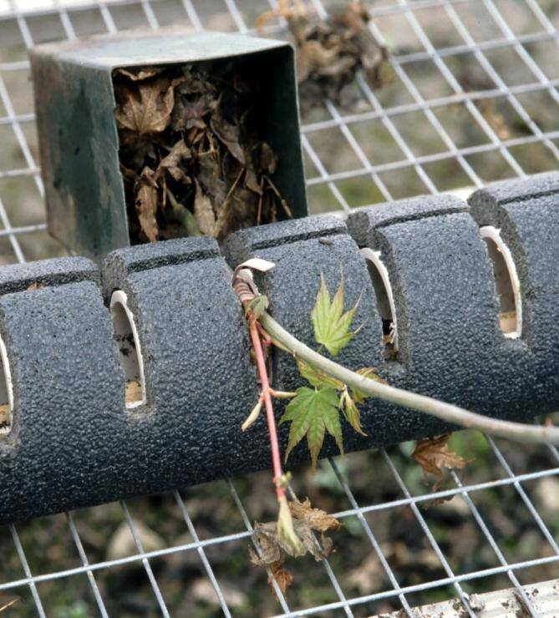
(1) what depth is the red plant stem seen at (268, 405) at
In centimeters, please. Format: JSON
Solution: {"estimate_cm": 65.9}
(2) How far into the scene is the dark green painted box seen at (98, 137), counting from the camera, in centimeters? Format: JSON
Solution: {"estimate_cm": 76.5}
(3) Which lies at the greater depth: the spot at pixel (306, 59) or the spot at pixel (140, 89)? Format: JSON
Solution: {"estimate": "spot at pixel (306, 59)"}
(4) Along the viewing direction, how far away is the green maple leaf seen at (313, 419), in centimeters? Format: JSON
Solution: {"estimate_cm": 66.9}
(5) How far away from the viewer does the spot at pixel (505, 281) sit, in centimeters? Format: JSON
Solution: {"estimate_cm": 74.4}
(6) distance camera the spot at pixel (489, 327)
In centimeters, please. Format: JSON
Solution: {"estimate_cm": 70.4}
